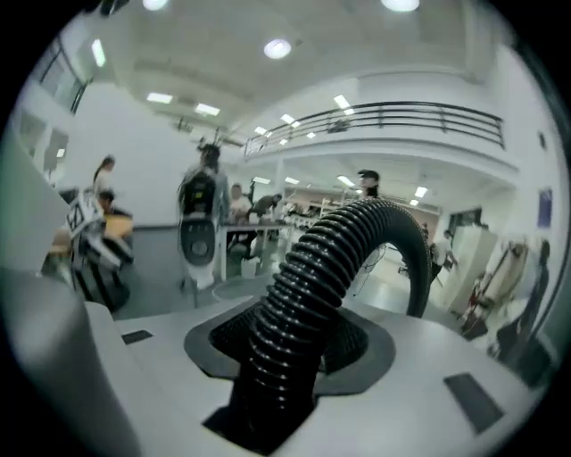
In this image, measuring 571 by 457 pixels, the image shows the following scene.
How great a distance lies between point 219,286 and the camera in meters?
1.429

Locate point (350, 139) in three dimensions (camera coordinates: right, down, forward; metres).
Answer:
(1.253, -1.888, 2.318)

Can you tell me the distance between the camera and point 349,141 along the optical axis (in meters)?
2.378

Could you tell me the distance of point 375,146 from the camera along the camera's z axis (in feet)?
6.779

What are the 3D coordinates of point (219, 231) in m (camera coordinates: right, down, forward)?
(-0.784, 0.000, 1.433)

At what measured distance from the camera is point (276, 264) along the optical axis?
230.0cm

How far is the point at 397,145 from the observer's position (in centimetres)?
178.2

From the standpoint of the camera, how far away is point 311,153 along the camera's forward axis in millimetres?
3056

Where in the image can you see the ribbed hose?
[303, 294]

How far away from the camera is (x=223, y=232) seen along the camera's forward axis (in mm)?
1447

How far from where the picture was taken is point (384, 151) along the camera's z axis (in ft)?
6.475
